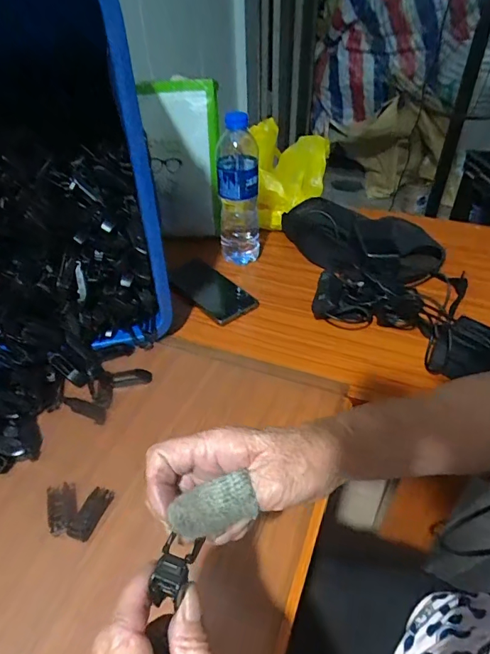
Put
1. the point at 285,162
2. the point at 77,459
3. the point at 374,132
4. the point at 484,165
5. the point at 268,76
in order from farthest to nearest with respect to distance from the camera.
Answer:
1. the point at 374,132
2. the point at 268,76
3. the point at 484,165
4. the point at 285,162
5. the point at 77,459

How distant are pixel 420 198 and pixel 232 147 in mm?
2222

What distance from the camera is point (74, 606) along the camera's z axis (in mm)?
356

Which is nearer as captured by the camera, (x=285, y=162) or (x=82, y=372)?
(x=82, y=372)

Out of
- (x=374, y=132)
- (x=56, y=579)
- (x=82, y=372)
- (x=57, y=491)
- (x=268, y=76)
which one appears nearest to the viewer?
(x=56, y=579)

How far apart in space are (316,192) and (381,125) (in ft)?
5.674

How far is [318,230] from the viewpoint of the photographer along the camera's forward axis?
0.773 m

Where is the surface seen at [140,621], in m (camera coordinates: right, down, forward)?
(-0.049, 0.138, 0.201)

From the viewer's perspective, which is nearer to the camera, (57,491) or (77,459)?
(57,491)

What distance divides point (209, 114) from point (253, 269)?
257 millimetres

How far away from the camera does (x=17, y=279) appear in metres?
0.530

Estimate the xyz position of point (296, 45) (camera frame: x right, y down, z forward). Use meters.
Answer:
(0.175, -0.956, 1.465)

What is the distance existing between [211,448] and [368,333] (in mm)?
413

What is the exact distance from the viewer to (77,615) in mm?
350

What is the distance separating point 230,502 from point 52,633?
24.0 centimetres

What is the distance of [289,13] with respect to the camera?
1385mm

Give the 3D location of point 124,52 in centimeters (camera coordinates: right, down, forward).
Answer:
(-10.3, -23.5, 36.9)

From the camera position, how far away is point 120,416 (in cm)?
50.3

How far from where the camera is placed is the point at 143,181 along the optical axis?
0.452 m

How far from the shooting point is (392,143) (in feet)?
8.523

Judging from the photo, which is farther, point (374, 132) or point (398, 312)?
point (374, 132)

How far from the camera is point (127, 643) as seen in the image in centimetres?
19.2

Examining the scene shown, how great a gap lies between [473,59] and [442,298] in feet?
3.705
